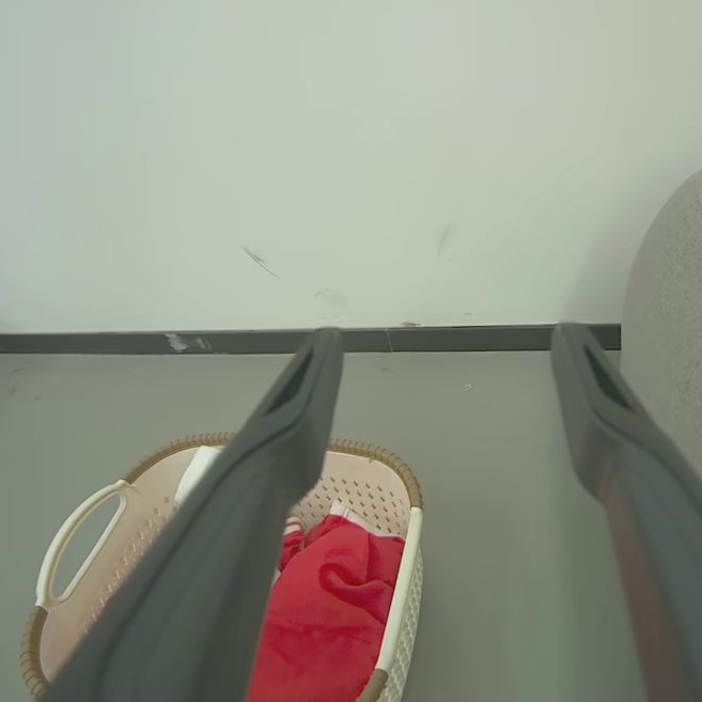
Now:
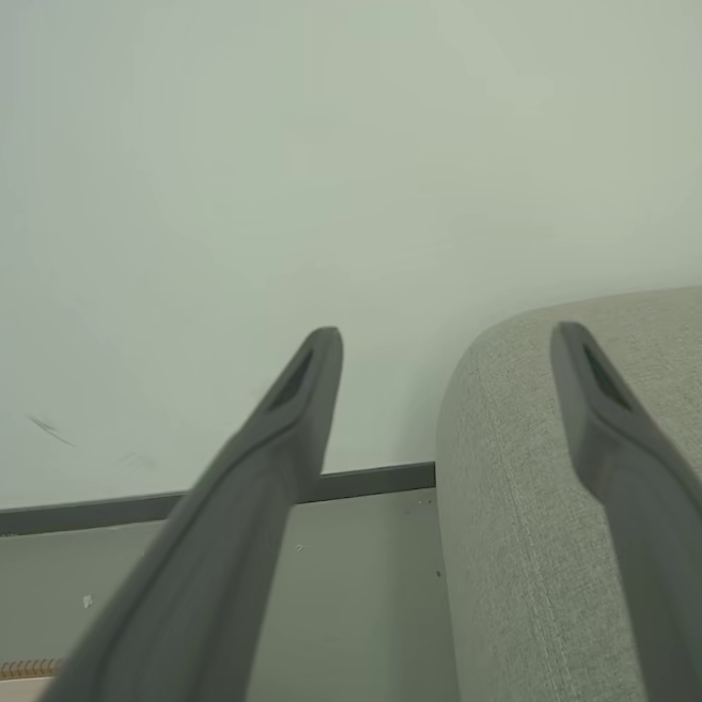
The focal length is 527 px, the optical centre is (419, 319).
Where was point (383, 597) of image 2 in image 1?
[550, 439]
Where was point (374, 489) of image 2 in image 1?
[543, 346]
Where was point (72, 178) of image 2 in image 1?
[296, 6]
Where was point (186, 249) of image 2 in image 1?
[395, 82]
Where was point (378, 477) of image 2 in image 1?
[549, 334]
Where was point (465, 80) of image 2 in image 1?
out of view
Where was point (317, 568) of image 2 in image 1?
[487, 407]
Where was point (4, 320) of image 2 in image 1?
[229, 153]
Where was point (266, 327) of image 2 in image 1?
[461, 168]
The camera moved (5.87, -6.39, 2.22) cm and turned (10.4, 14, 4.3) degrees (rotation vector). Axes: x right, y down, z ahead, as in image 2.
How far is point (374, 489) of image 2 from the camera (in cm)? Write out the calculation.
Match in image 1: (543, 346)
Lens distortion: small
Corrected for the turn = (543, 346) rotated by (-10.4, -14, -4.3) degrees = (418, 438)
Parallax in y = 438 - 489 = -51 px
Pixels from centre = 438 - 319 = 119 px
Depth = (focal length * move down - pixels from centre * move ahead) / parallax = (527 * (-6.39) - 119 * 2.22) / (-51) = (-3367.53 - 264.18) / (-51) = -3631.71 / (-51) = 71.2 cm
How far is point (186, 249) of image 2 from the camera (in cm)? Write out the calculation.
Match in image 1: (395, 82)
Lens distortion: small
Corrected for the turn = (395, 82) rotated by (-10.4, -14, -4.3) degrees = (253, 189)
Parallax in x = 253 - 186 = 67 px
Pixels from centre = 253 - 419 = -166 px
Depth = (focal length * move right - pixels from centre * move ahead) / parallax = (527 * 5.87 - (-166) * 2.22) / 67 = (3093.49 - (-368.52)) / 67 = 3462.01 / 67 = 51.7 cm
